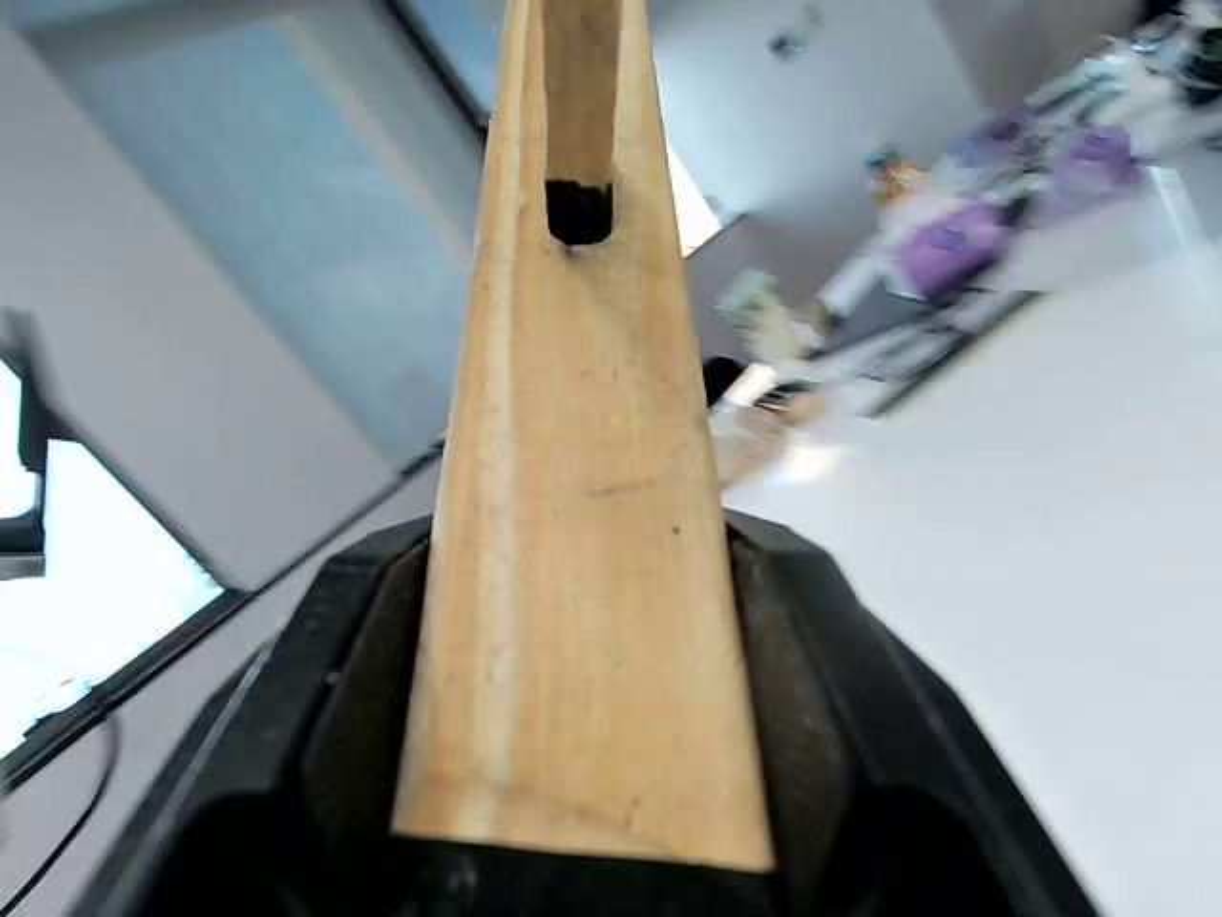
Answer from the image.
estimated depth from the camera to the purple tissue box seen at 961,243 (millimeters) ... 715
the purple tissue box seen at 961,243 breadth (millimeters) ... 79
